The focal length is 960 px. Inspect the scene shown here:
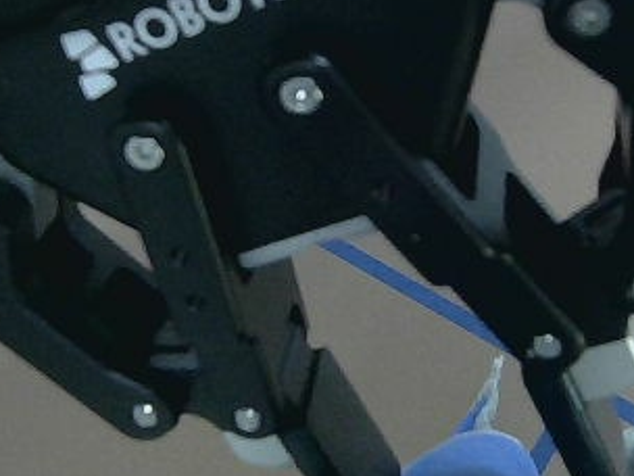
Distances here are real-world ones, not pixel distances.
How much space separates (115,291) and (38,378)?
0.382 meters

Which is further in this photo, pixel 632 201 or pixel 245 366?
pixel 245 366

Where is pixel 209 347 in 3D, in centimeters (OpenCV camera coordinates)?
(-1.8, 1.9, 16.8)

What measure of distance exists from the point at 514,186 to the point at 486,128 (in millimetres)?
11

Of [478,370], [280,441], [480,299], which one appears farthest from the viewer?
[478,370]

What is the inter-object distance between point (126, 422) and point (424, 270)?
65 millimetres

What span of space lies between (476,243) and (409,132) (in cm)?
2.2

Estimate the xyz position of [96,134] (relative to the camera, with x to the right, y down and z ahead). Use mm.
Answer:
(-33, -15, 144)

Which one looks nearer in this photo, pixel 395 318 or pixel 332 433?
pixel 332 433

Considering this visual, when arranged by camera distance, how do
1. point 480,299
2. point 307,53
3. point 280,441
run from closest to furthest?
point 307,53 < point 480,299 < point 280,441

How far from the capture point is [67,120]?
143 mm

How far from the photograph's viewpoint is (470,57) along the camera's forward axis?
5.12 inches

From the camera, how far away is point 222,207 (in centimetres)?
15.2

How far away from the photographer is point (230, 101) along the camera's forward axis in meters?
0.138

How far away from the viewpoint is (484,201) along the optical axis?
15.4 centimetres

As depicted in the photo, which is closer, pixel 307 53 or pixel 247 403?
pixel 307 53

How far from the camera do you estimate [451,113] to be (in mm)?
137

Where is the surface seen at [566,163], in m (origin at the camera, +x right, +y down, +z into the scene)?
(0.147, -0.043, 0.559)

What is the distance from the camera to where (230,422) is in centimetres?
18.0

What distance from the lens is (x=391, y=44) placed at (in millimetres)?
130

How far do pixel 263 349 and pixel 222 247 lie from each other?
0.076ft

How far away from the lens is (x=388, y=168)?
0.141 meters

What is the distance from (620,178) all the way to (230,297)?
0.213 ft
